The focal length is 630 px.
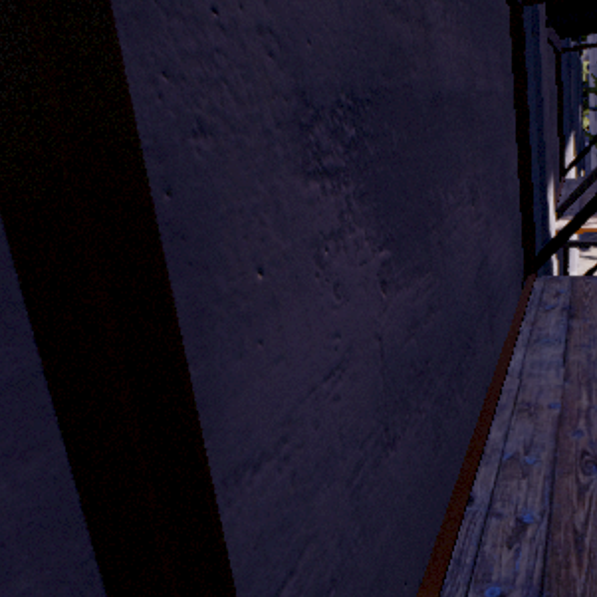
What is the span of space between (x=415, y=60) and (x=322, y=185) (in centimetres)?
102

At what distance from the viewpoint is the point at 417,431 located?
210 centimetres

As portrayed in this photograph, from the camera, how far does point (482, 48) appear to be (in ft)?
11.6

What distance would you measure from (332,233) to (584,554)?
126 centimetres

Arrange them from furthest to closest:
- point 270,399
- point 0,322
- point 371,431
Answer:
1. point 371,431
2. point 270,399
3. point 0,322

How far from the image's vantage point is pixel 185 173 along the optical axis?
0.98 metres

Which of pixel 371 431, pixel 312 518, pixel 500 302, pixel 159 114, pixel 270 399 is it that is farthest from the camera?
pixel 500 302

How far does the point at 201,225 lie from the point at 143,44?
0.88 ft

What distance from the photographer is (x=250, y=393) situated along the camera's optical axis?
113 cm

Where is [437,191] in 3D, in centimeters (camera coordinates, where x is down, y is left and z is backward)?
(-42, -55, -244)

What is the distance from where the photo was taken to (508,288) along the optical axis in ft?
14.1

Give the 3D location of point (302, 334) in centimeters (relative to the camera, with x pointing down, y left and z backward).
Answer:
(7, -2, -133)

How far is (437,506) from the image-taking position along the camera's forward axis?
2324 mm

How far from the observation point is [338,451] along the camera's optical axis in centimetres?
148

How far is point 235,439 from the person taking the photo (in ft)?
3.56

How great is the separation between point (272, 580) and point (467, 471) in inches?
53.2

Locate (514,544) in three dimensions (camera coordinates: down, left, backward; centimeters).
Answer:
(77, -69, -194)

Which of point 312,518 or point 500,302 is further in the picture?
point 500,302

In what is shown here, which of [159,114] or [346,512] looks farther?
[346,512]

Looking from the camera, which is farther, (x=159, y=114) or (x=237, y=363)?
(x=237, y=363)

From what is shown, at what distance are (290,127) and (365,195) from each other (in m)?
0.45

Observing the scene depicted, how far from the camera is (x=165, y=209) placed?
93cm

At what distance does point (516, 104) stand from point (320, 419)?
3.85 metres
